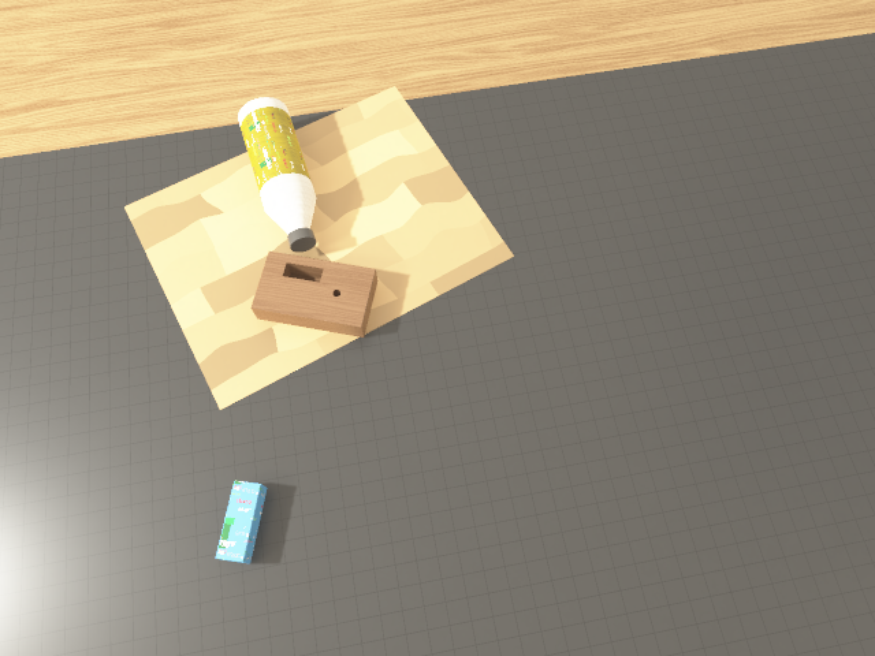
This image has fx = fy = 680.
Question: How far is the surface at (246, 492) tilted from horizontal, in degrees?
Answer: 0

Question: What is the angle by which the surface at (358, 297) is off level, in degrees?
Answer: 0

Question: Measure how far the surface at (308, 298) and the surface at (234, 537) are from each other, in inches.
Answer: 10.0

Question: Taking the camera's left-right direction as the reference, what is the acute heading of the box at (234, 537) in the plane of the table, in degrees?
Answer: 82

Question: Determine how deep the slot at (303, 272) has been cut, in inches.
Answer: 1.1

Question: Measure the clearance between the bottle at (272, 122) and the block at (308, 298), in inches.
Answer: 0.3

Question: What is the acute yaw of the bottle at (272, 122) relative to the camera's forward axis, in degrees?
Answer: 20

